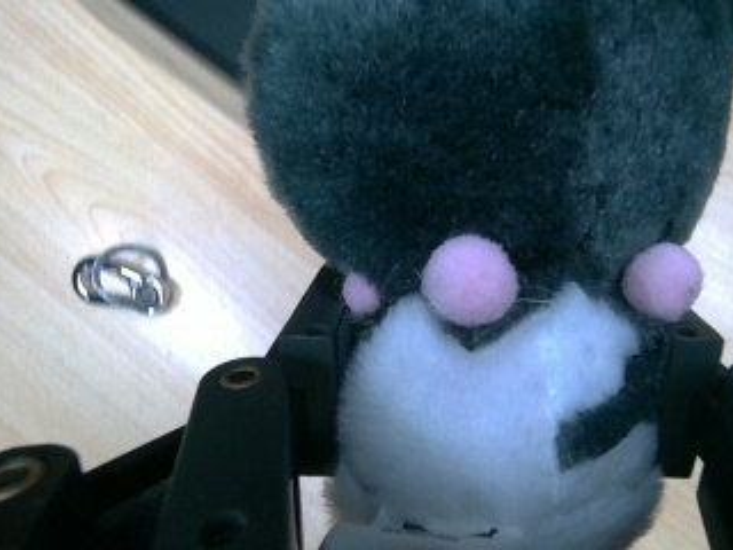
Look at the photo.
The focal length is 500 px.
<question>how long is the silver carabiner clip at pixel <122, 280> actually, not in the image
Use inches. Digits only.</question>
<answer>1.9</answer>
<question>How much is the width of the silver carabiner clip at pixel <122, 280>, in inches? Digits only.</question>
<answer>1.2</answer>
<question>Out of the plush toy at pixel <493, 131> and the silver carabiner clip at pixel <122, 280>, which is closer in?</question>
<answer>plush toy</answer>
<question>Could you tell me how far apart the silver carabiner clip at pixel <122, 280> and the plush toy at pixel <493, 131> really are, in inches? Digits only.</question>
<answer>9.8</answer>
